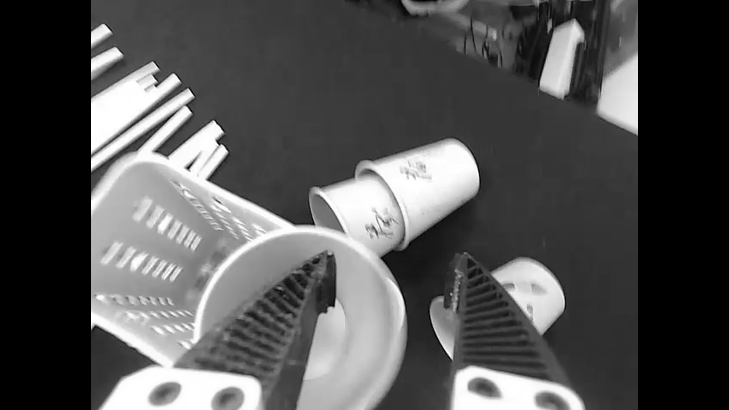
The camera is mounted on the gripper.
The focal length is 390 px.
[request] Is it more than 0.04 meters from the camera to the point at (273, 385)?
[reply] yes
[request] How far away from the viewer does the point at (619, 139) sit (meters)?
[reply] 0.390 meters
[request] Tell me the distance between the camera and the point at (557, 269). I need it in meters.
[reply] 0.348 meters
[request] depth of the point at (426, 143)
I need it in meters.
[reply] 0.362 meters
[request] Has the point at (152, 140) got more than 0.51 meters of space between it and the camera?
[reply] no
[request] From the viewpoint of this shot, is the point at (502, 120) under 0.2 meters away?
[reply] no
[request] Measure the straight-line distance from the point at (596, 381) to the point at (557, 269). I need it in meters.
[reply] 0.097 meters
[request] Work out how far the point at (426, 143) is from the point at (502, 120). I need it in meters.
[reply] 0.082 meters
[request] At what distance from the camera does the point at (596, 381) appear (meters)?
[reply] 0.329 meters
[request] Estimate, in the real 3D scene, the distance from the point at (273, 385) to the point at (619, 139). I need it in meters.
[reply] 0.427 meters
